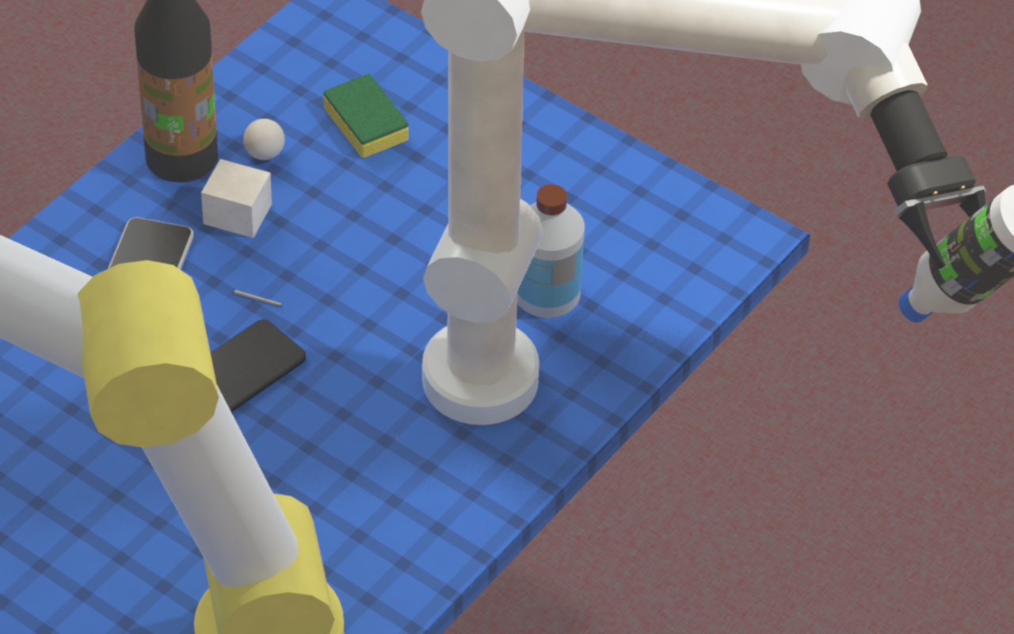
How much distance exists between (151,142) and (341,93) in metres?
0.215

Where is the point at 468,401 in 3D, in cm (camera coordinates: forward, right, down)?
(316.0, -3.7, 8.2)

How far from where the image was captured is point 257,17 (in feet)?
15.266

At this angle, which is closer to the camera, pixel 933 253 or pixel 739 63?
pixel 933 253

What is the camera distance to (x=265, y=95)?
3.475 m

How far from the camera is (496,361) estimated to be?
315.1 cm

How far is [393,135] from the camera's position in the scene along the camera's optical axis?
3.415 metres

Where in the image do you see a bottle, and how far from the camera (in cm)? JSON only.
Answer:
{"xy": [554, 257], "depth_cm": 321.1}

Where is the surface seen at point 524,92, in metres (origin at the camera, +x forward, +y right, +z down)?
(3.487, 0.019, -0.240)

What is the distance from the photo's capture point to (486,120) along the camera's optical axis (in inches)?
114.11

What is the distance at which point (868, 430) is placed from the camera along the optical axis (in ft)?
13.708

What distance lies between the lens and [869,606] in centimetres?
399.5

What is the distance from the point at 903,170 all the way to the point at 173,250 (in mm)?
825

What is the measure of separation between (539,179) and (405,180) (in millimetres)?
139

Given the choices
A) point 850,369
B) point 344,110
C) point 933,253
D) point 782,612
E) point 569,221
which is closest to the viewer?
point 933,253

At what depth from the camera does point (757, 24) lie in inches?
112.76

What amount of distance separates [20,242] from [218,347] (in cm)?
25.4

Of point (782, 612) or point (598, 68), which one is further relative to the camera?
point (598, 68)
